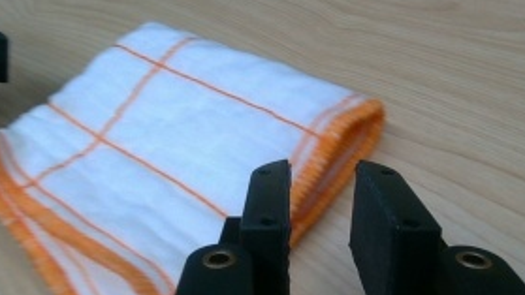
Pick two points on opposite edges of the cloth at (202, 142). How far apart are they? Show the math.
Real size ~ 12.9 cm
Edges: (28, 250), (310, 77)
Size in the image = sqrt((310 - 28)**2 + (250 - 77)**2) = 331 px
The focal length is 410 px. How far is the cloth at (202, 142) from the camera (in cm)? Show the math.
Distance = focal length * real size / size in the image = 410 * 12.9 / 331 = 16.0 cm
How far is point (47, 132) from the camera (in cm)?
18.8
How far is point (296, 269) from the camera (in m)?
0.15
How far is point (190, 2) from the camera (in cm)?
29.0
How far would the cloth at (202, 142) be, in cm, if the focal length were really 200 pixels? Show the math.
Distance = focal length * real size / size in the image = 200 * 12.9 / 331 = 7.8 cm
